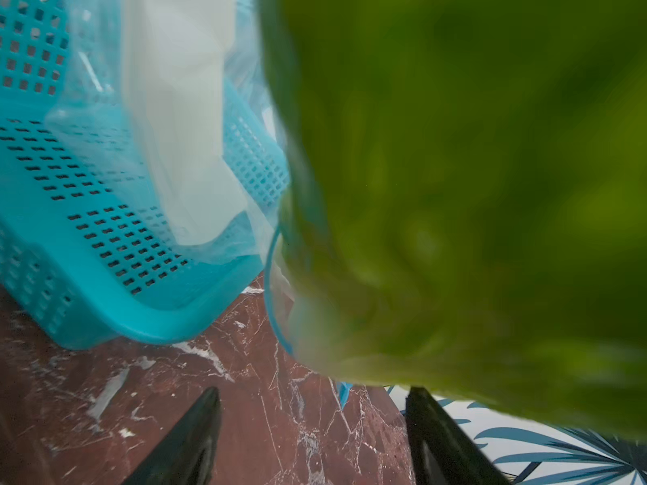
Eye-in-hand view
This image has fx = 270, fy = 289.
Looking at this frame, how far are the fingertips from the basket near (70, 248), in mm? 105 millimeters.
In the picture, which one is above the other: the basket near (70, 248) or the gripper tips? The basket near (70, 248).
